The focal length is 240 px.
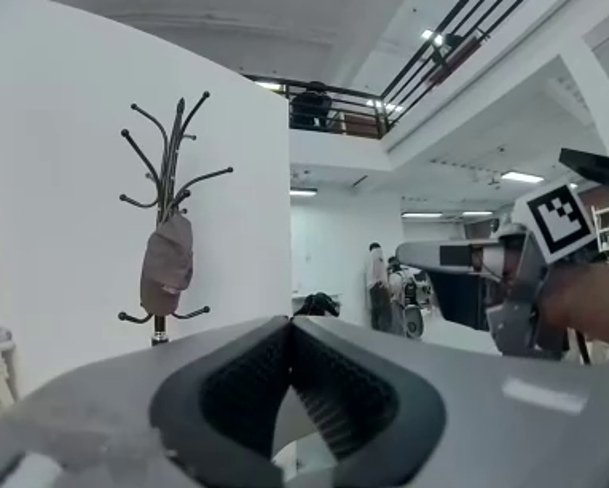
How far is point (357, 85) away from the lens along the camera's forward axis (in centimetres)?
479.5

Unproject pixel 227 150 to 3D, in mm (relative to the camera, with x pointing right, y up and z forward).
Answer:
(-350, 414, 990)

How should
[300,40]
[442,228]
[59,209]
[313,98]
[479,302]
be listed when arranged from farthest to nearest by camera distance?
[442,228] > [300,40] > [313,98] > [59,209] > [479,302]

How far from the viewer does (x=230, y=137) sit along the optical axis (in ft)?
3.278

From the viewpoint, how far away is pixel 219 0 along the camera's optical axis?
2.935 metres

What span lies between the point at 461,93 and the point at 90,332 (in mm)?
3175

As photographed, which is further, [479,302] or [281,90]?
[281,90]

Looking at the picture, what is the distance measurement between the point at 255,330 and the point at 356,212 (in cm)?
418.5

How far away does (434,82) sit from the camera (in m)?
2.314

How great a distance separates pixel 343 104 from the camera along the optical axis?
308.7cm

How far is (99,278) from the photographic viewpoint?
0.806 m

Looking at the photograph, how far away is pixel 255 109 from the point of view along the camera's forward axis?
1057 millimetres

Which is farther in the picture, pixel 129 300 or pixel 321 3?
pixel 321 3

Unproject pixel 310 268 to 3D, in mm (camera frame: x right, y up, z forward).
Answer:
(89, -392, 3848)

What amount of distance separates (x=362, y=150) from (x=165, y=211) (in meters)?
2.789

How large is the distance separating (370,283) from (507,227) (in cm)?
362.5

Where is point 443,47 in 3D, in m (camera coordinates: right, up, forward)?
(1.715, 2.185, 2.014)

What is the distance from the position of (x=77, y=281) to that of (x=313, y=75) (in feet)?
20.677

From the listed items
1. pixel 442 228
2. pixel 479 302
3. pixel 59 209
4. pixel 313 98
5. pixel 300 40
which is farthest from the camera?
pixel 442 228

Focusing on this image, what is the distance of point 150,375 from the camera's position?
6.1cm

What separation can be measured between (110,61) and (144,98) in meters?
0.394

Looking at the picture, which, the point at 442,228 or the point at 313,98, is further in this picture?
the point at 442,228

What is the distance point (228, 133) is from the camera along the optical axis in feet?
3.281
